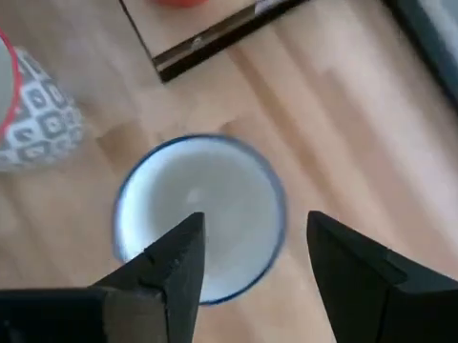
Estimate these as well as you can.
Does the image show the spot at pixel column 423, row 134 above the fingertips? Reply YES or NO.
YES.
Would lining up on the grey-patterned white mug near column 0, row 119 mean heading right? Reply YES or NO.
NO.
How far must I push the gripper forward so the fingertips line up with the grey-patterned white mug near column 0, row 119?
About 5.6 centimeters.
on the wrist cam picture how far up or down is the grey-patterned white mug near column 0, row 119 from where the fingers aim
Shift 2.7 centimeters up to line up.
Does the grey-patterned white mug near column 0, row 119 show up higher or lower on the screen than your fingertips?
The grey-patterned white mug near column 0, row 119 is higher in the 2D image.
